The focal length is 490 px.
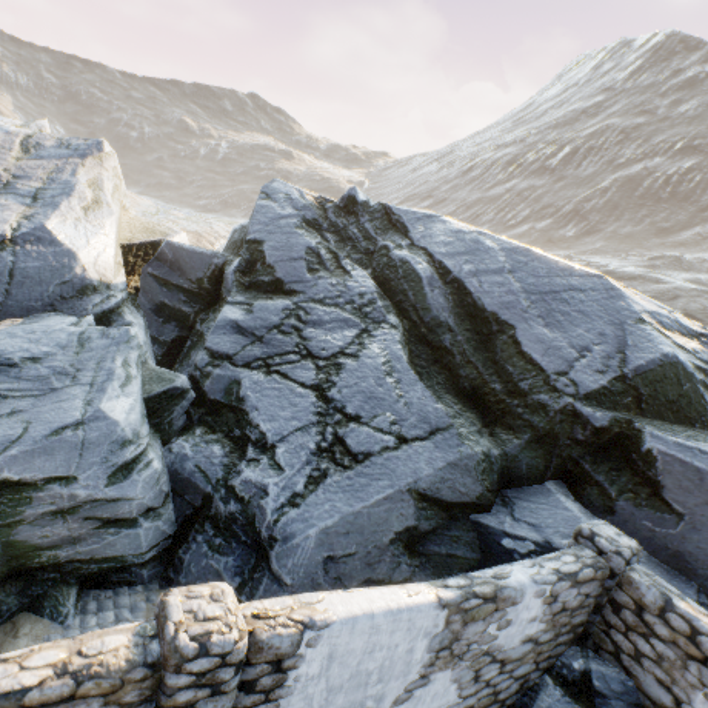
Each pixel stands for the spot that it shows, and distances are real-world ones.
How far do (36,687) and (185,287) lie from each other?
1227 cm

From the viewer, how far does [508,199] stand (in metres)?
78.9

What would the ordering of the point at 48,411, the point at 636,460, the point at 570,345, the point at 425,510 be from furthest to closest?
the point at 570,345 > the point at 636,460 > the point at 425,510 > the point at 48,411

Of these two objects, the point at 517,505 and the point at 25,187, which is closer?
the point at 517,505

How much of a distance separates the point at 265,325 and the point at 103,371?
355 centimetres

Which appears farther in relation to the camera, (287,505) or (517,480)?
(517,480)

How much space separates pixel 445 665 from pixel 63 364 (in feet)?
25.3

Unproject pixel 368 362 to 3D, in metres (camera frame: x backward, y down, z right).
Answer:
(-10.04, 0.16, 0.25)

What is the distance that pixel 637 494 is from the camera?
9.27 metres

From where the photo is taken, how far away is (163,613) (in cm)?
426

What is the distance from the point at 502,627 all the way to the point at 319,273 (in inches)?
328

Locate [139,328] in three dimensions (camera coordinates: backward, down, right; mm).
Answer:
(-12388, -671, -5649)

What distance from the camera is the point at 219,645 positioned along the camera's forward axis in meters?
4.14

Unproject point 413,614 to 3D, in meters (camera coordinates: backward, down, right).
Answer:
(-5.53, 2.83, 0.61)

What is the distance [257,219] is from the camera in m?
13.9

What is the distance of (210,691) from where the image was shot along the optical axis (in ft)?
13.9

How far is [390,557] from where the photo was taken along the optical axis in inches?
325

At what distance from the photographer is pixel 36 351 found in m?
8.64

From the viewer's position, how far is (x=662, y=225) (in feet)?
212

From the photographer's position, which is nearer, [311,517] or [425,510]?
[311,517]

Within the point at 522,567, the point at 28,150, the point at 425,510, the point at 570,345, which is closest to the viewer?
the point at 522,567

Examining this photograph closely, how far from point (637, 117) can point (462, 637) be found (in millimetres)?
93784

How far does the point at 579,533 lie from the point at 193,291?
1168 cm
